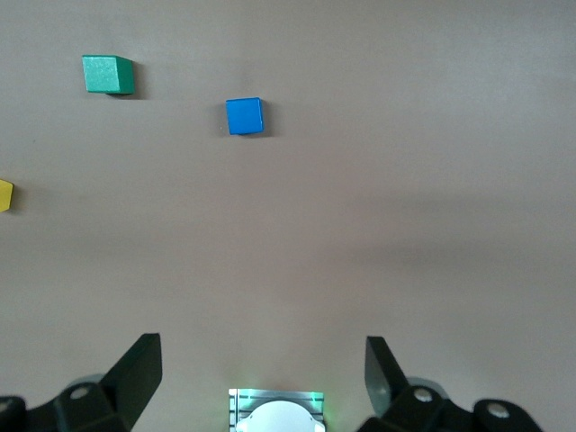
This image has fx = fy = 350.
[INFO] the point at (x=77, y=400) vs the point at (x=148, y=48) nearer: The point at (x=77, y=400).
[INFO] viewer distance to the point at (x=413, y=135): 22.3 inches.
[INFO] line length the point at (x=449, y=155) to the point at (x=279, y=45): 12.9 inches.
[INFO] camera depth of the point at (x=279, y=45): 20.7 inches.
[INFO] direct distance the point at (x=0, y=201)–the point at (x=68, y=294): 7.8 inches.
[INFO] measured depth of the point at (x=68, y=294): 25.4 inches.
[INFO] the point at (x=0, y=201) observed depth: 22.2 inches.
